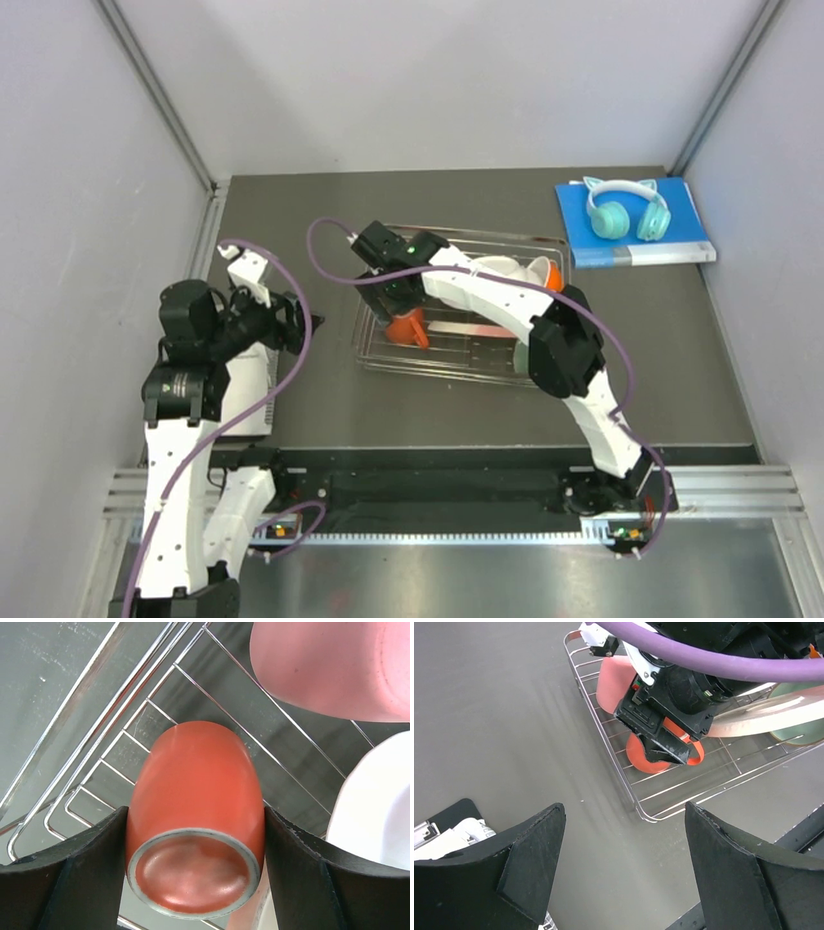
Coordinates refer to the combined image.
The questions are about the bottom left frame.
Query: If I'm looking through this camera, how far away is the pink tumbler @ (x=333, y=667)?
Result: 0.084 metres
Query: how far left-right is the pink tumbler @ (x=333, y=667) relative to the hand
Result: right 0.047 metres
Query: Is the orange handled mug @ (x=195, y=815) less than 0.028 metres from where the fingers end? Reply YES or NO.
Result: NO
